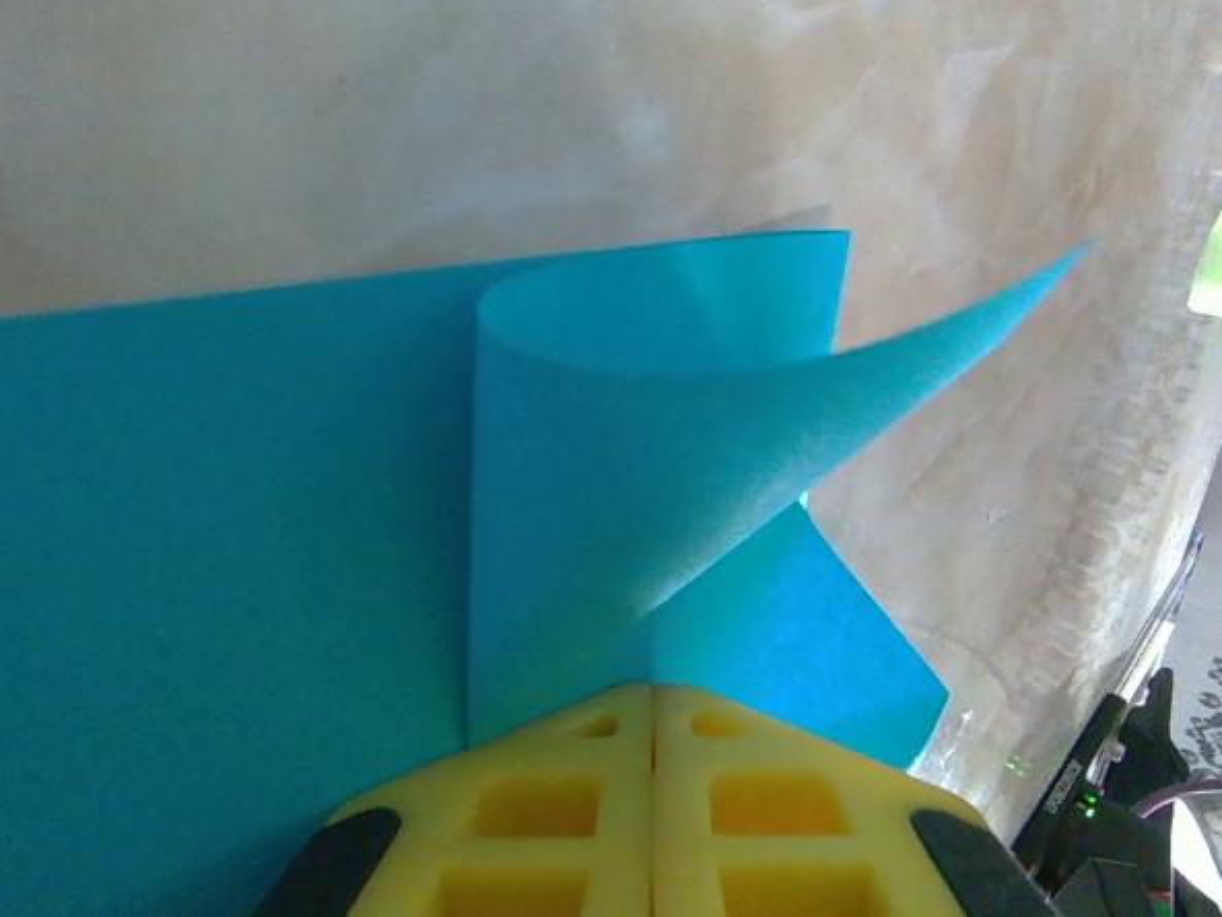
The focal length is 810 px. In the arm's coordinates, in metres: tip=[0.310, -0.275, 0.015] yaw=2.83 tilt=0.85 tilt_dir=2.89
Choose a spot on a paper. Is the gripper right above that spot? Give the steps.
Paper: at (225, 606)
Going straight down, the gripper lands at: (641, 717)
Offset right in the picture ≈ -0.040 m
Offset up in the picture ≈ 0.036 m
Picture right, in the arm's axes = (cos(yaw), sin(yaw)) = (cos(2.83), sin(2.83)) = (-0.952, 0.307)
Picture up, in the arm's axes = (-sin(yaw), cos(yaw)) = (-0.307, -0.952)
Move = offset right · picture right + offset up · picture up = -0.040 · (-0.952, 0.307) + 0.036 · (-0.307, -0.952) = (0.027, -0.047) m
Target = tip + move = (0.310, -0.275) + (0.027, -0.047) = (0.337, -0.322) m
Length of the move = √(0.027² + (-0.047)²) = 0.054 m
Lined up (within 0.02 m)? 0.054 ≥ 0.02, so no
